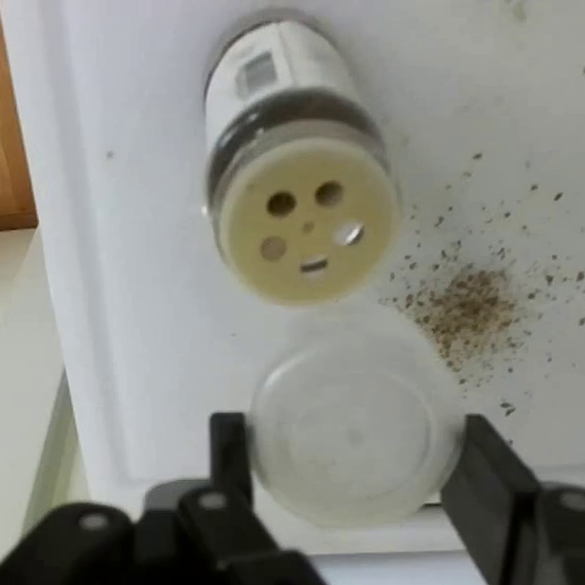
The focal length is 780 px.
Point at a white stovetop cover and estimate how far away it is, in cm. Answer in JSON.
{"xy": [148, 350], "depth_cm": 31.6}
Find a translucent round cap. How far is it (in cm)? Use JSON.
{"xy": [355, 450], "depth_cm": 15.5}
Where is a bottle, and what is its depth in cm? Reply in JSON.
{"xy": [302, 139], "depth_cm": 16.2}
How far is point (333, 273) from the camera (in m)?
0.175
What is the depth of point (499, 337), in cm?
30.9
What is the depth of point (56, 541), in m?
0.112
